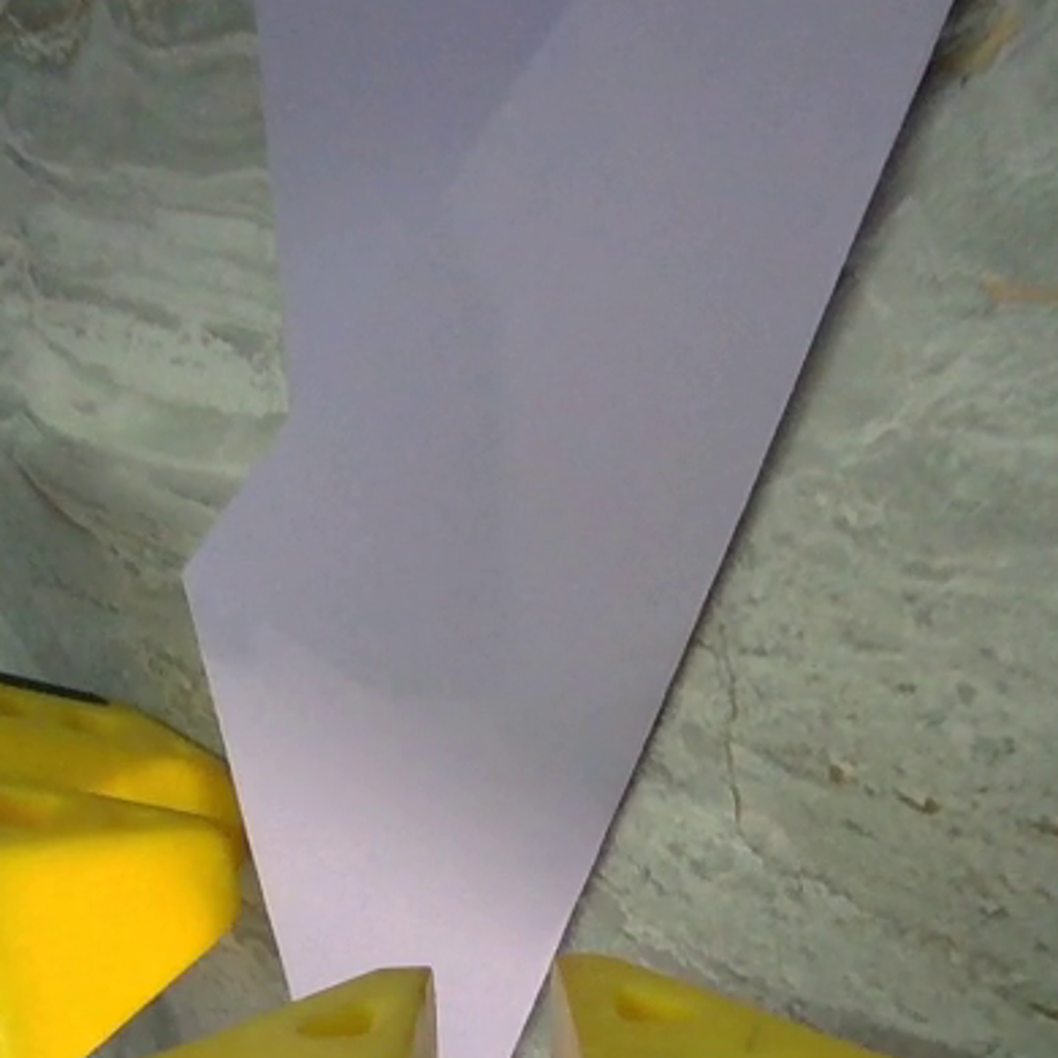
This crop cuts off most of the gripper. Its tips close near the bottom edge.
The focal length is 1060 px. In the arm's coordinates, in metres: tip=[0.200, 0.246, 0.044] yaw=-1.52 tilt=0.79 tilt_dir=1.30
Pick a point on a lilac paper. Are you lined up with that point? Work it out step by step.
Lilac paper: pixel (573, 183)
Going straight down, the gripper lands at: (682, 894)
Offset right in the picture ~ -0.012 m
Offset up in the picture ~ 0.074 m
Picture right, in the arm's axes = (cos(yaw), sin(yaw)) = (cos(-1.52), sin(-1.52)) = (0.051, -0.999)
Picture up, in the arm's axes = (-sin(yaw), cos(yaw)) = (0.999, 0.051)
Move = offset right * picture right + offset up * picture up = -0.012 * (0.051, -0.999) + 0.074 * (0.999, 0.051) = (0.073, 0.016) m
New position = tip + move = (0.200, 0.246) + (0.073, 0.016) = (0.273, 0.262) m
Length of the move = sqrt(0.073**2 + 0.016**2) = 0.075 m
Lined up (within 0.02 m)? 0.075 >= 0.02, so no
